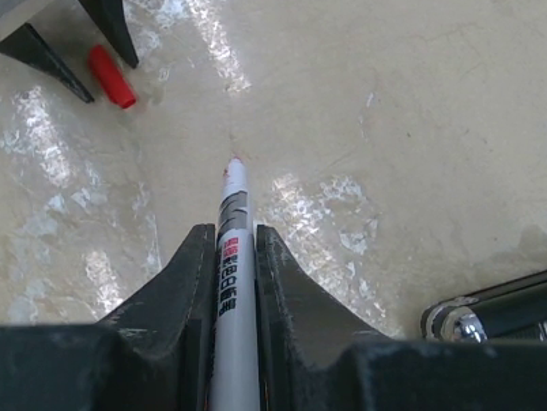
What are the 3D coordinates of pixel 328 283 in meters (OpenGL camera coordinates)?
(0.032, -0.045, -0.318)

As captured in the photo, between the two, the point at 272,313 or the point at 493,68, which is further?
the point at 493,68

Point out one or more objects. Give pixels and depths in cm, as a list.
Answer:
- white-barrelled marker pen (231,302): 11.4 cm

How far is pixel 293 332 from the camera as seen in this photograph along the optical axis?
0.079 m

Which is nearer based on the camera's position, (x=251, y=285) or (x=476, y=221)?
(x=251, y=285)

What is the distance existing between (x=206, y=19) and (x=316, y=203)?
13.5cm

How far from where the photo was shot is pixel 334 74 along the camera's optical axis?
0.332 meters

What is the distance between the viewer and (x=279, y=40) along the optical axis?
13.08 inches

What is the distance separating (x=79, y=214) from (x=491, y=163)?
0.822ft

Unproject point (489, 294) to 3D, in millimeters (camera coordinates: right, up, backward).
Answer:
(114, -47, -293)

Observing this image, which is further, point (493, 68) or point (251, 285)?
point (493, 68)

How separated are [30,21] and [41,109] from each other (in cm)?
6.0

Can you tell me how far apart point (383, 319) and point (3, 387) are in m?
0.302

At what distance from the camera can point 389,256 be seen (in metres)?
0.321

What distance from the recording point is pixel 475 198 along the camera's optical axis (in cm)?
32.8

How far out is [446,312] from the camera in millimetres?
280

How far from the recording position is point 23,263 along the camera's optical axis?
0.310 m

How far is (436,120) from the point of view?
0.332 meters
